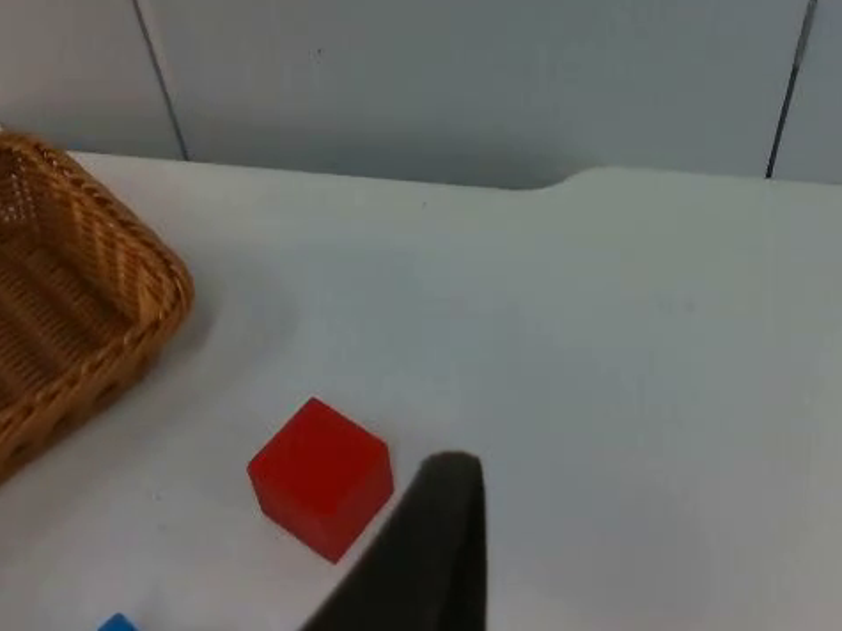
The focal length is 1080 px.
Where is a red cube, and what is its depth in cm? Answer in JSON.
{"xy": [319, 475], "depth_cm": 51.4}
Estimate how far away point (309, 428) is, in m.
0.532
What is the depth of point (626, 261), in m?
0.672
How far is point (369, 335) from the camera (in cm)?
63.2
